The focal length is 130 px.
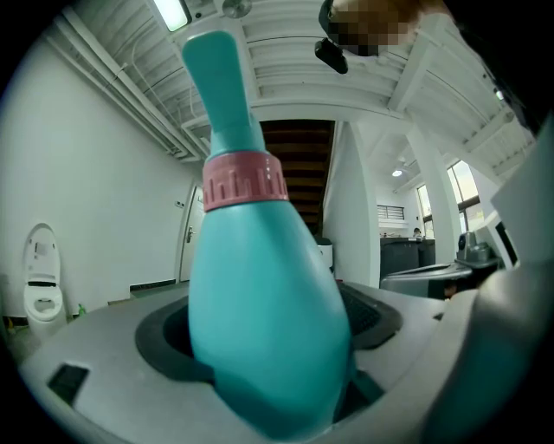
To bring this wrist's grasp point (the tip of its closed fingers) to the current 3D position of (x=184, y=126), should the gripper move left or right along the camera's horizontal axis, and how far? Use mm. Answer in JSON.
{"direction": "left", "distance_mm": 1215}

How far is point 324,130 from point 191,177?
2.53m

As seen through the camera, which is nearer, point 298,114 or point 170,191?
point 298,114

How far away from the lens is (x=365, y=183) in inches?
41.20

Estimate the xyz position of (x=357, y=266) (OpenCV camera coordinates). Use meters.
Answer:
(0.763, 0.434, 1.102)

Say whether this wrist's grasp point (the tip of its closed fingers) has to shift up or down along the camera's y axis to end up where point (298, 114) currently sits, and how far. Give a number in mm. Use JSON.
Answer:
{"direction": "up", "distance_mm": 1274}

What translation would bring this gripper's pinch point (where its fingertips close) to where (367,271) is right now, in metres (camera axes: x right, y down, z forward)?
(0.733, 0.366, 0.814)

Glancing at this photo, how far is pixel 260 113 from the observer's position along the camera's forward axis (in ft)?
4.13

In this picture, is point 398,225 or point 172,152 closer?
point 172,152

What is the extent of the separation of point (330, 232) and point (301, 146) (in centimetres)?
150.2

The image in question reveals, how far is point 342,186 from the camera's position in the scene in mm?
1657

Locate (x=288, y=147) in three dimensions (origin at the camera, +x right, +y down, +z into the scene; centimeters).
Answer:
(15.6, -105.8, 174.3)

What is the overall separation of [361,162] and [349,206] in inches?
20.30

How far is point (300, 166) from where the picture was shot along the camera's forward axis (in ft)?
6.25

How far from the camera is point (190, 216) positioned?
2.37 metres

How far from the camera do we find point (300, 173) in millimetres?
2032

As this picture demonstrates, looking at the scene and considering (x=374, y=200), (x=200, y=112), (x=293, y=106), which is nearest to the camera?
(x=374, y=200)

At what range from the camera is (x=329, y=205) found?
7.670 ft

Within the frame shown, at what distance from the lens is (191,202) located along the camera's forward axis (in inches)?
93.96

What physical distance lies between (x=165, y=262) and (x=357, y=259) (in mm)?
2777

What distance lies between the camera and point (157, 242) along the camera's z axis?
163.3 cm

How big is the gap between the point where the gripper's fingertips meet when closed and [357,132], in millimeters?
1751

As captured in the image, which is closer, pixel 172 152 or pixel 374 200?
pixel 374 200

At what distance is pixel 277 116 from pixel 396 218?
23.590 ft

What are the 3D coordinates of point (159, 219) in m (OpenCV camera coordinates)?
(-1.889, -0.022, 1.681)

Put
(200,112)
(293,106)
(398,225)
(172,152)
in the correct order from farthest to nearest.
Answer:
(398,225) > (172,152) > (200,112) > (293,106)

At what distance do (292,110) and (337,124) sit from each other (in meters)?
0.77
